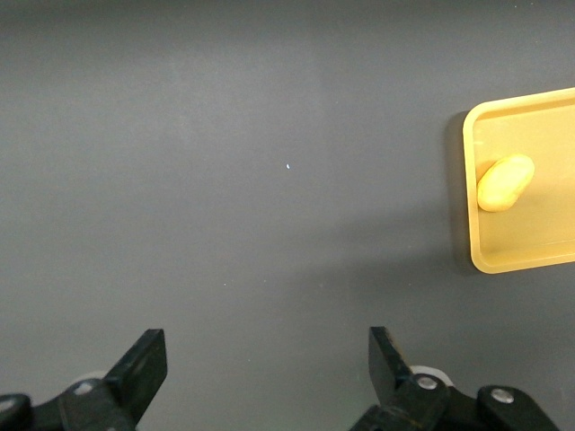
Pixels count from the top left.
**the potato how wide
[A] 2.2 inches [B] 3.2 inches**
[A]

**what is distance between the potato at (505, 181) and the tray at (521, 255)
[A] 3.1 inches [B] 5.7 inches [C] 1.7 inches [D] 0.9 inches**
[B]

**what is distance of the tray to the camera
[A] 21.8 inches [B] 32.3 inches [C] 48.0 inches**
[A]

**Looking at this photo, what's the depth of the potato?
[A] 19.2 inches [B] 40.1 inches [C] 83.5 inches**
[A]

